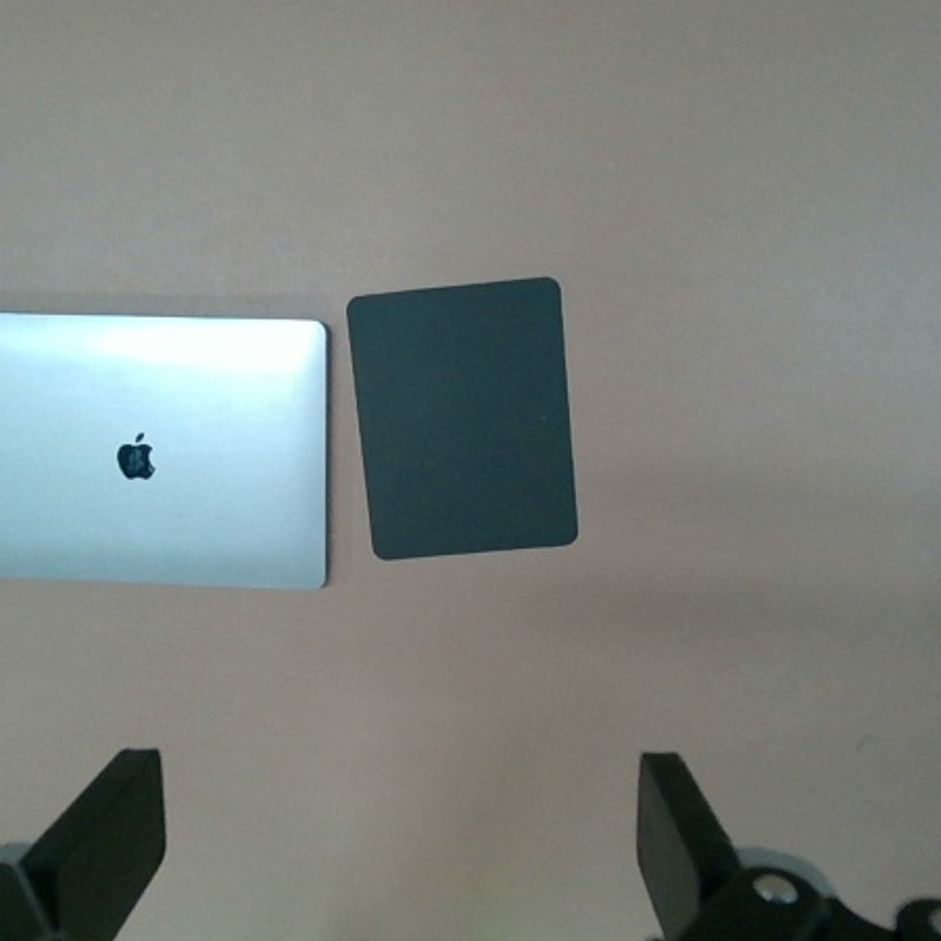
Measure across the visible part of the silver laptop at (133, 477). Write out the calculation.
Physical span ≈ 20.8 cm
Opposite edges: (131, 580), (137, 317)
Span in pixels = √((137 - 131)² + (580 - 317)²) = 263 px
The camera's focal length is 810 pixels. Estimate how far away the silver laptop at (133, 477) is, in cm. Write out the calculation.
Depth = focal length · physical span / span in pixels = 810 · 20.8 / 263 = 64.1 cm
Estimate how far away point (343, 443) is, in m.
0.633
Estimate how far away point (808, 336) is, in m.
0.614
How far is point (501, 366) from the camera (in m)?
0.621
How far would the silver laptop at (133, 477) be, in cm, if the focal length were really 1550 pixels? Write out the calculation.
Depth = focal length · physical span / span in pixels = 1550 · 20.8 / 263 = 122.6 cm
